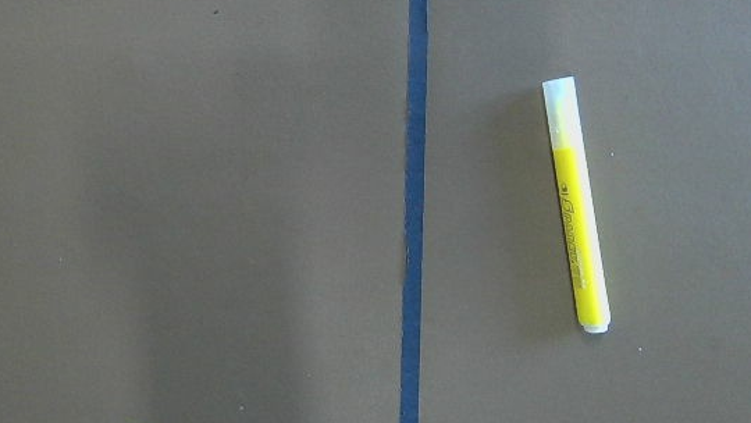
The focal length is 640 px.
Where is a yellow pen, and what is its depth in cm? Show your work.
Position in the image: (562, 106)
Edges: (557, 80), (596, 333)
Apparent size = √((596 - 557)² + (333 - 80)²) = 256 px
Physical size ≈ 13.3 cm
Depth = focal length · physical size / apparent size = 640 · 13.3 / 256 = 33.2 cm
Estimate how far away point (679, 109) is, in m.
0.33
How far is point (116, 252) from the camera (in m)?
0.36
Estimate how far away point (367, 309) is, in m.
0.35
